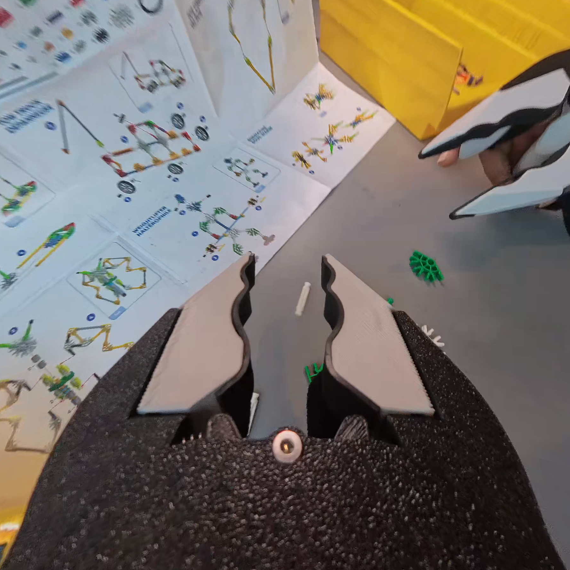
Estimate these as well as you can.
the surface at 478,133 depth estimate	19.0 centimetres
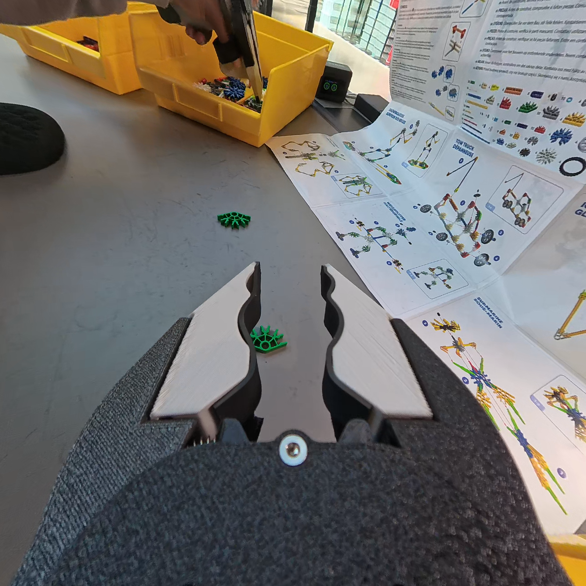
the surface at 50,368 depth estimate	17.2 centimetres
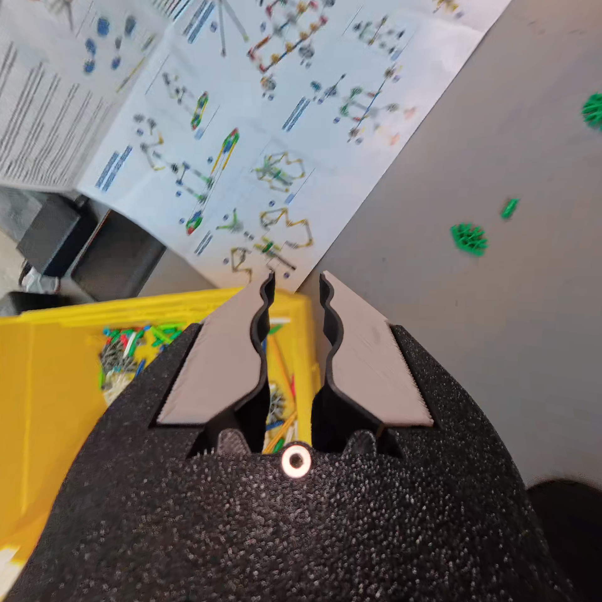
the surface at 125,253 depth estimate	34.2 centimetres
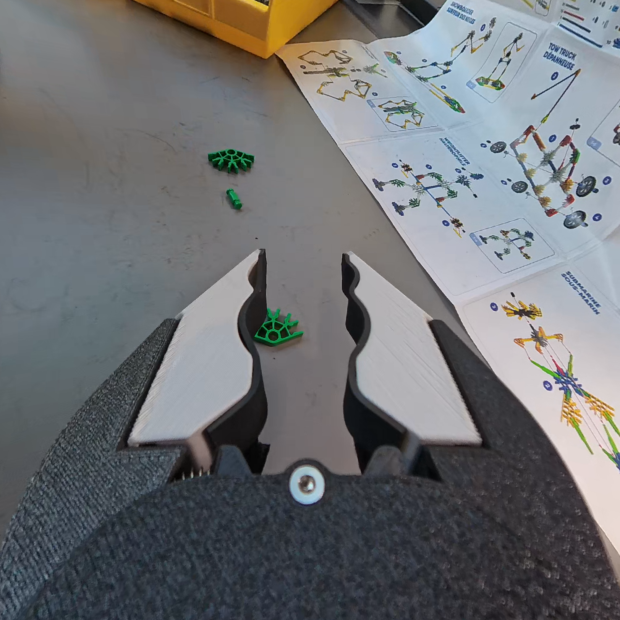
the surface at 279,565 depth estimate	4.6 centimetres
